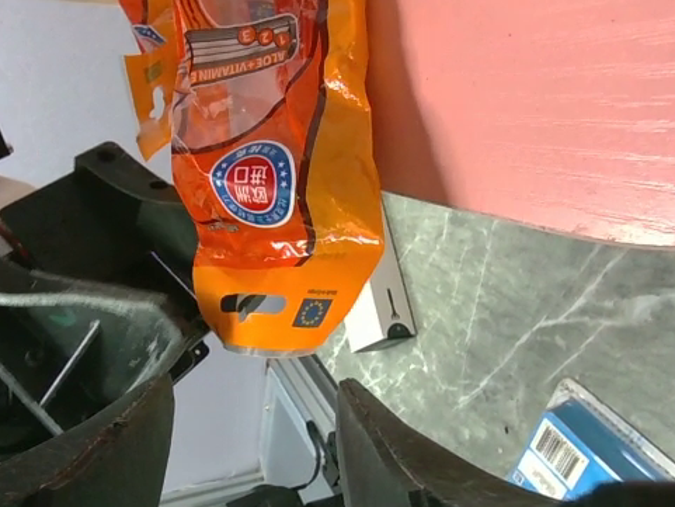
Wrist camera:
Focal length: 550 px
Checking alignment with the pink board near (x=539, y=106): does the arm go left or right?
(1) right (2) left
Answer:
(1) right
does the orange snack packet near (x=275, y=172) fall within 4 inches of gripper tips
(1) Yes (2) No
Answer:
(1) Yes
